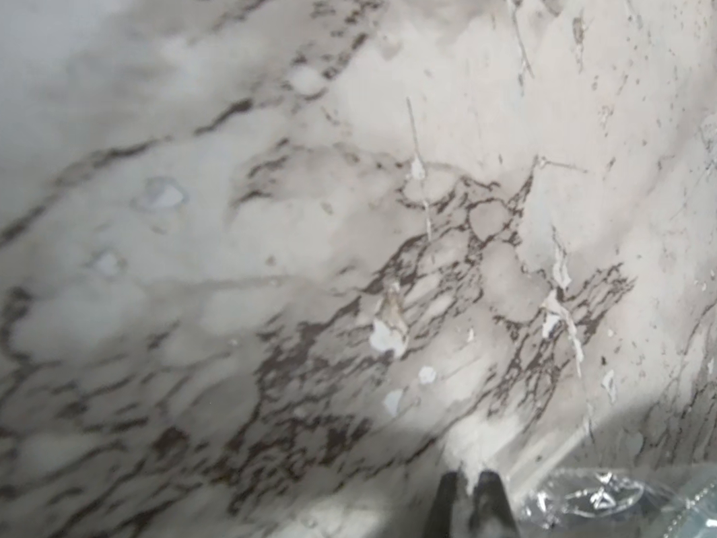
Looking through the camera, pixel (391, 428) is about 0.093 m away.
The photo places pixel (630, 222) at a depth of 0.131 m.
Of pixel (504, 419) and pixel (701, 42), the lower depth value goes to pixel (504, 419).
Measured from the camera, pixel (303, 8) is 0.080 m away.
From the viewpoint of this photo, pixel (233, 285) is 0.078 m away.
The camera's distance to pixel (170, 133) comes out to 0.073 m.
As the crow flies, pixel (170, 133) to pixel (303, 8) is 0.030 m.
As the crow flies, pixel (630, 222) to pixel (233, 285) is 0.120 m.
